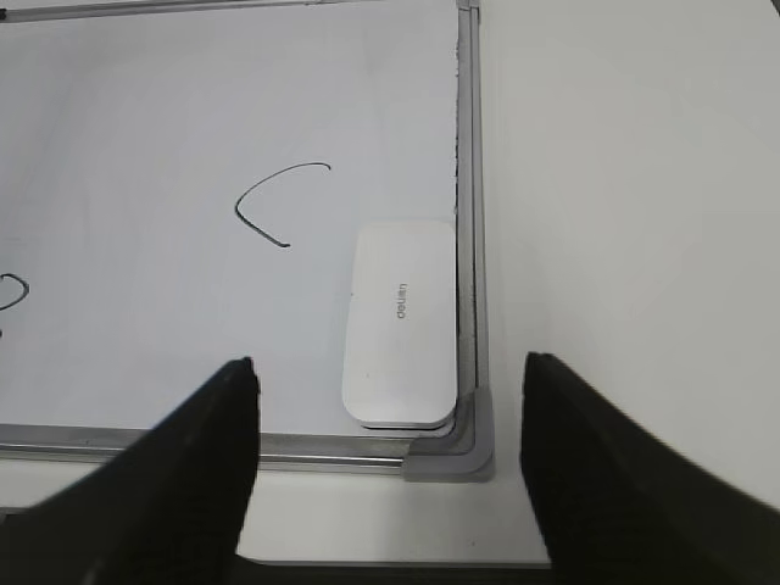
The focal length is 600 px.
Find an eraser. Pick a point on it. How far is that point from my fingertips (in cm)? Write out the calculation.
Where the fingertips would meet: pixel (386, 395), depth ≈ 12.1 cm
Eraser: pixel (401, 322), depth ≈ 35.8 cm
Ahead = object depth - fingertip depth = 35.8 - 12.1 = 23.7 cm
Right of the fingertips ≈ 0.6 cm
Down from the fingertips ≈ 0.6 cm
Distance = sqrt(ahead^2 + right^2 + down^2) = sqrt(23.7^2 + 0.6^2 + 0.6^2) = 23.7 cm
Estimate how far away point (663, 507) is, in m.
0.071
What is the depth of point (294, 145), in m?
0.459
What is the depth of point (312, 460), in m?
0.325
